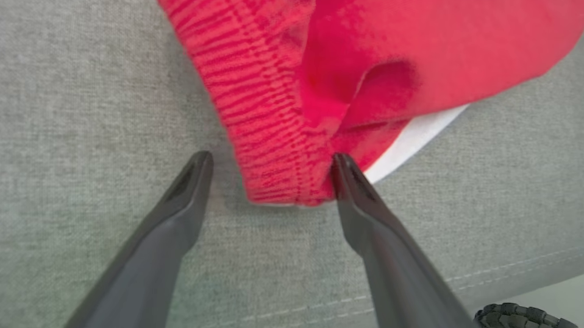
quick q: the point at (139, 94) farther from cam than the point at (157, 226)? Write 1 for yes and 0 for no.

1

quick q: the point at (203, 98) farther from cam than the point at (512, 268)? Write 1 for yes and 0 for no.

0

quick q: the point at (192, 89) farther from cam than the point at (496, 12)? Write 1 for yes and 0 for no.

0

